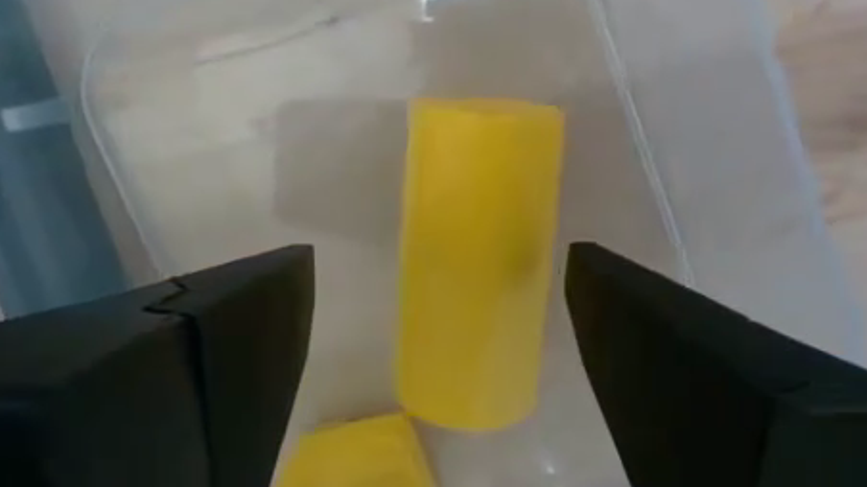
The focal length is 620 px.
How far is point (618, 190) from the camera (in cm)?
14.0
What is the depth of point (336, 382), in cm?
15.9
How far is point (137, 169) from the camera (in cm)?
15.6
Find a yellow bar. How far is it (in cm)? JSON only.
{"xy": [478, 259], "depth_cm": 11.5}
